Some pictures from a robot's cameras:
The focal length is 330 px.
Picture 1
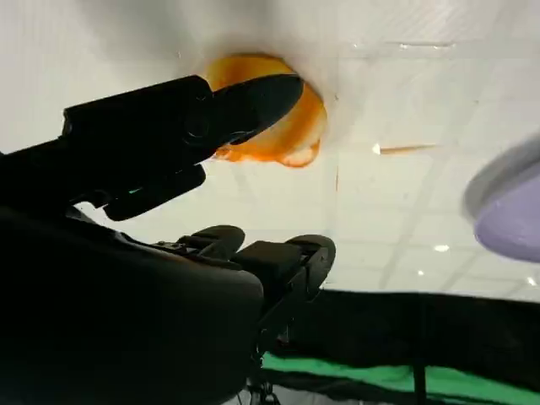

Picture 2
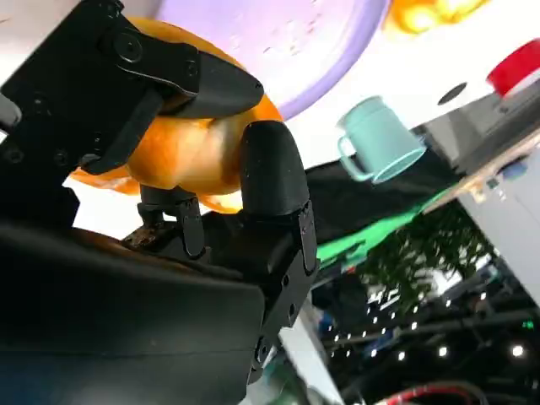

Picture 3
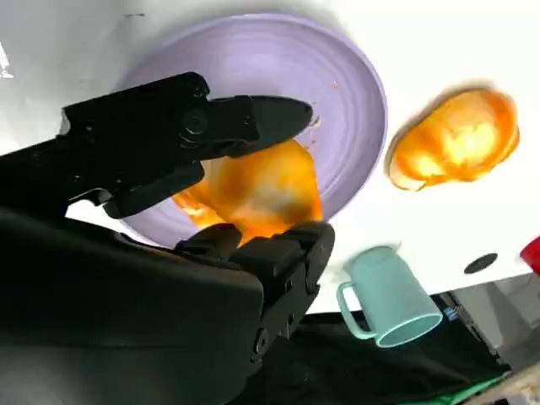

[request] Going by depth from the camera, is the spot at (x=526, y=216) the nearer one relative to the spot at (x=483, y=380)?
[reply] Yep
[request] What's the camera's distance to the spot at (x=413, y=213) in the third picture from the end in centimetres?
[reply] 34.3
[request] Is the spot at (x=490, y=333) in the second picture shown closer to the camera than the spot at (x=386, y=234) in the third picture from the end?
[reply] Nope
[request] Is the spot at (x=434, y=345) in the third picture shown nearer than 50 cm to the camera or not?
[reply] Nope
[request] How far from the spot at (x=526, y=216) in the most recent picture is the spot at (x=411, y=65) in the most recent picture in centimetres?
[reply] 32.6
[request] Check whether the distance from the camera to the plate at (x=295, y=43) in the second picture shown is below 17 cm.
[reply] Nope
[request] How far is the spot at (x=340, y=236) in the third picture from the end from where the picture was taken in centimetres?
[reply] 41.1
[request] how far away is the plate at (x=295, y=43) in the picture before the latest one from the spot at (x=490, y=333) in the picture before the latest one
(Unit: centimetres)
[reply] 295.5
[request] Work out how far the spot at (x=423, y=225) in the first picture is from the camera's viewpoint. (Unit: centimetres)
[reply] 36.0
